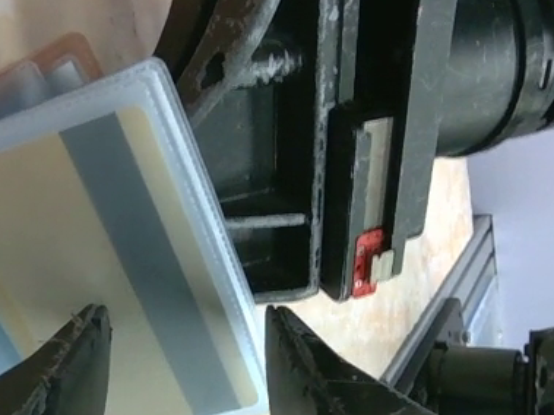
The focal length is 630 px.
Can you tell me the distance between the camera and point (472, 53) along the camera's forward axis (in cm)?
16.4

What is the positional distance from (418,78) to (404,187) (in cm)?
2.7

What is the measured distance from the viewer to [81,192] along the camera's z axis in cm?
13.6

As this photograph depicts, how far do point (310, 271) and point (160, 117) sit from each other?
6.1 centimetres

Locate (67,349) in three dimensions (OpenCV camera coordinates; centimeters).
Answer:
(-3.8, 2.6, 10.9)

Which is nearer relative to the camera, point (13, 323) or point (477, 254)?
point (13, 323)

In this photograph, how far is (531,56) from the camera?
17.2 cm

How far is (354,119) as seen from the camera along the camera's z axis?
0.148 meters

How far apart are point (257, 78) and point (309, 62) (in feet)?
0.039

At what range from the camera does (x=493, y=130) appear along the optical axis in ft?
0.604

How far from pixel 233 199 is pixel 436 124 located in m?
0.052

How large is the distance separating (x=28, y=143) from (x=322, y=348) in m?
0.075

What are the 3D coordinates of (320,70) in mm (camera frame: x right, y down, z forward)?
(9, -30, 143)

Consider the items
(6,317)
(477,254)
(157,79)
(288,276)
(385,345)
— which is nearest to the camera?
(157,79)

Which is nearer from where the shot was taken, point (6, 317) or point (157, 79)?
point (157, 79)

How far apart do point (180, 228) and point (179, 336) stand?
0.030 meters

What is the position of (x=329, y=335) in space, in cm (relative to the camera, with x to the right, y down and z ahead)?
(2.8, 7.1, 35.5)

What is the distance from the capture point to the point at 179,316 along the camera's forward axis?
150 millimetres

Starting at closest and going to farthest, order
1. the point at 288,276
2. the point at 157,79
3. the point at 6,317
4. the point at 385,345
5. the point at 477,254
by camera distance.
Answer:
the point at 157,79 → the point at 6,317 → the point at 288,276 → the point at 385,345 → the point at 477,254

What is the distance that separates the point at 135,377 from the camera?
15.8 centimetres

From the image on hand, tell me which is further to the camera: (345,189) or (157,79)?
(345,189)

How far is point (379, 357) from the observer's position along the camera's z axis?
0.426m

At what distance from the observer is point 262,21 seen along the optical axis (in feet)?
0.443
